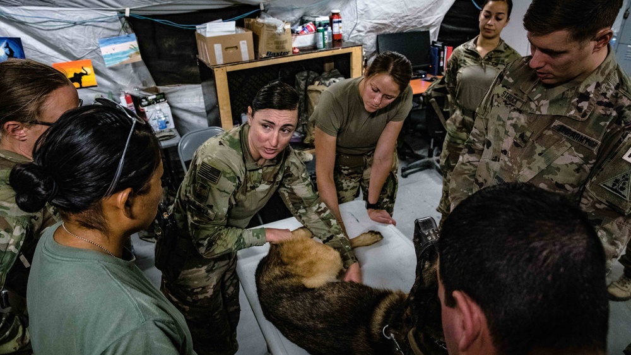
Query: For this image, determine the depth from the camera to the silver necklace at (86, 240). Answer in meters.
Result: about 0.715 m
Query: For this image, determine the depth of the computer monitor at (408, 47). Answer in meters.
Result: about 3.098 m
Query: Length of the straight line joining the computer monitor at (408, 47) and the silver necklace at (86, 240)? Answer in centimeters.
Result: about 282.0 cm
